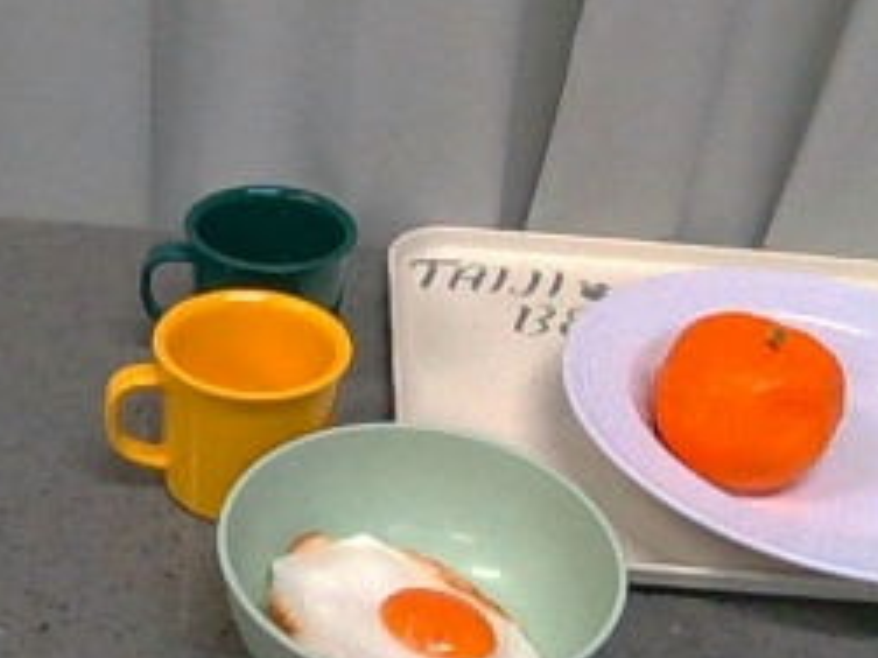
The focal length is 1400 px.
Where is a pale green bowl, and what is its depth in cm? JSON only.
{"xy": [463, 498], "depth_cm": 51.5}
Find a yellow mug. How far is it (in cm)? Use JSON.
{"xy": [253, 365], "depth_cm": 57.5}
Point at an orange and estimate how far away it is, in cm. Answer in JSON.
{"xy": [750, 393], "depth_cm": 55.5}
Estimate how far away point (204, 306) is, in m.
0.569
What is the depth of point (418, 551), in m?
0.515
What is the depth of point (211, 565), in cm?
53.7
